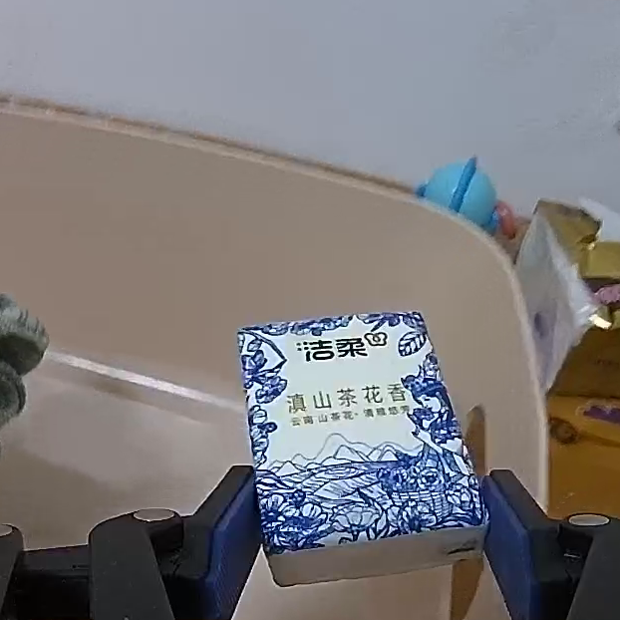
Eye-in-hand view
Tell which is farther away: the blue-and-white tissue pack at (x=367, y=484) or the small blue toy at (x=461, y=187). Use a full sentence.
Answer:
Given the blue-and-white tissue pack at (x=367, y=484) and the small blue toy at (x=461, y=187), the farther one from the lens is the small blue toy.
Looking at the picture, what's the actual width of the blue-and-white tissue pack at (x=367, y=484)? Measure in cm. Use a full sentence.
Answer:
The true width of the blue-and-white tissue pack at (x=367, y=484) is 4 cm.
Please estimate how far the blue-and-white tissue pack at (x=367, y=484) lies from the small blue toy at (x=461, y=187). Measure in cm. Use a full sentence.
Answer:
As the crow flies, the blue-and-white tissue pack at (x=367, y=484) to the small blue toy at (x=461, y=187) is 30 cm.
